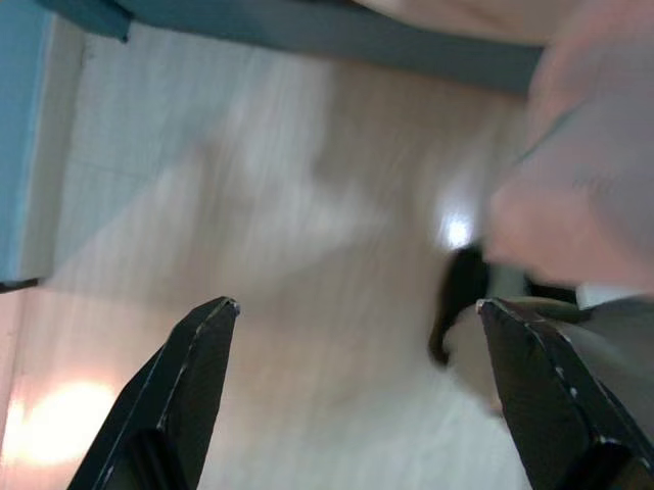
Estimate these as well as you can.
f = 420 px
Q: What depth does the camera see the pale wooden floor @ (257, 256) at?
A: 0.657 m.
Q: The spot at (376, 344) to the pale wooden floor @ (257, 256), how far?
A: 0.231 m.
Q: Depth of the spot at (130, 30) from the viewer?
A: 0.659 m.
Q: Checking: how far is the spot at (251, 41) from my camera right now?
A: 0.607 m.
